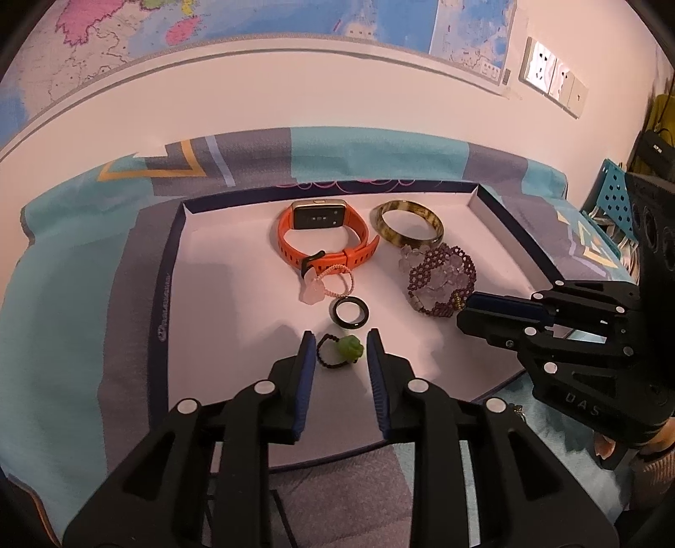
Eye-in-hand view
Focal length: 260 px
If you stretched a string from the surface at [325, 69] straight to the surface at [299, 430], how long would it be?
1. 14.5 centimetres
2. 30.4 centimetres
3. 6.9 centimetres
2
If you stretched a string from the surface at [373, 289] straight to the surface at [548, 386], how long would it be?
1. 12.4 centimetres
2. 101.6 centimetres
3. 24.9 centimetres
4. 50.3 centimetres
1
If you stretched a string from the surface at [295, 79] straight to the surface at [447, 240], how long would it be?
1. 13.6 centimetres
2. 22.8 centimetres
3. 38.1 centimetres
2
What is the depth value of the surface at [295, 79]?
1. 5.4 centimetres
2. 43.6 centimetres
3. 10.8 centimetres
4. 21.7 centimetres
4
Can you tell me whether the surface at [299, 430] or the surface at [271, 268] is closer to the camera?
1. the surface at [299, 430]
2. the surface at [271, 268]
1
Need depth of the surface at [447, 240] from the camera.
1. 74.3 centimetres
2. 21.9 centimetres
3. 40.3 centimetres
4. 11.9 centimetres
2
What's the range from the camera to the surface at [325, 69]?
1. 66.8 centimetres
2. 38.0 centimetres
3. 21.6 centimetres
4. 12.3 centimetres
3
